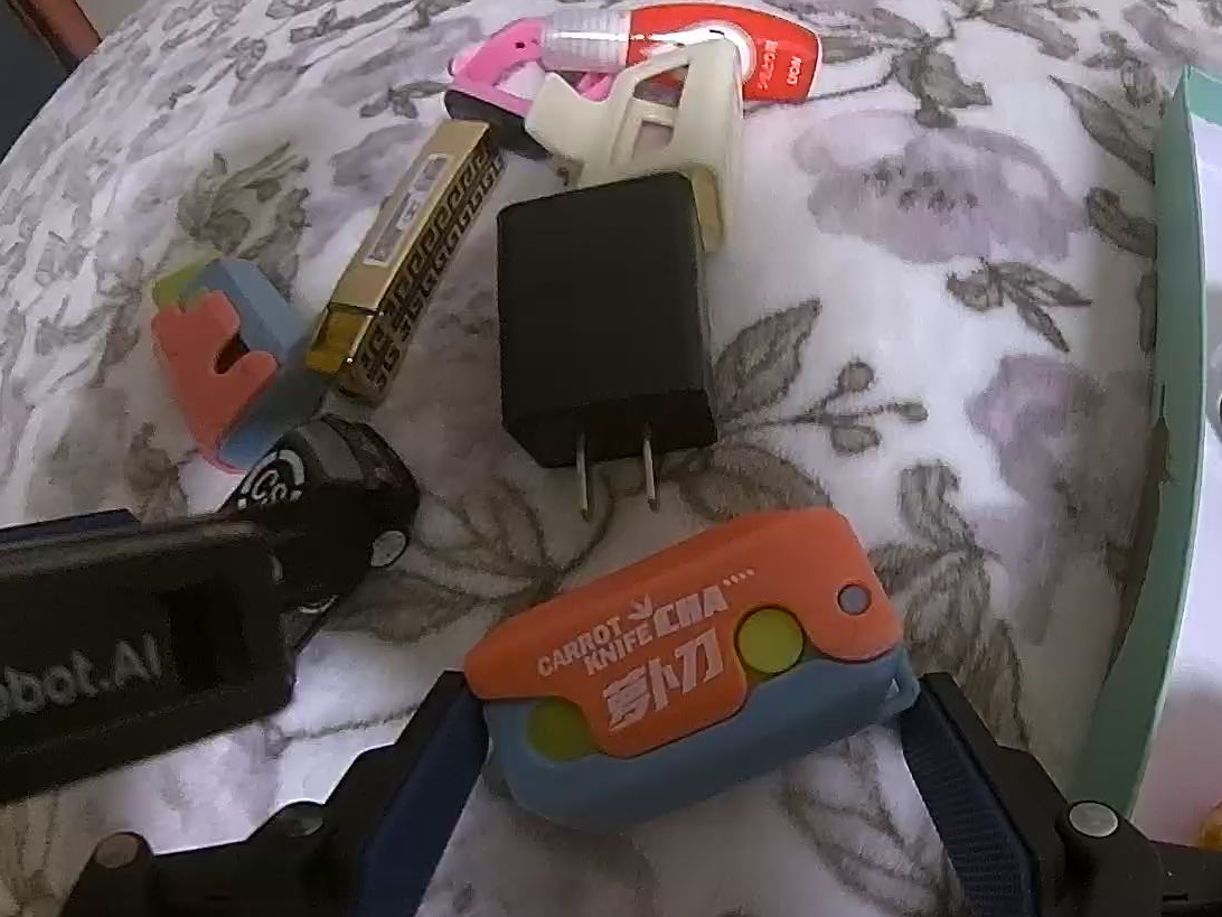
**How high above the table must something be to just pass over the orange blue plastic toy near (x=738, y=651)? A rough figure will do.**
Its top is 1 inch up.

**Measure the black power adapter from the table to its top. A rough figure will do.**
It's 1 inch tall.

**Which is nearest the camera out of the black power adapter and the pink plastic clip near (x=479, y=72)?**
The black power adapter is nearer the lens.

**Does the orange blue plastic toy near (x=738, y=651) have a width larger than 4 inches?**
No.

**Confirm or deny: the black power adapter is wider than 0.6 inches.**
Yes.

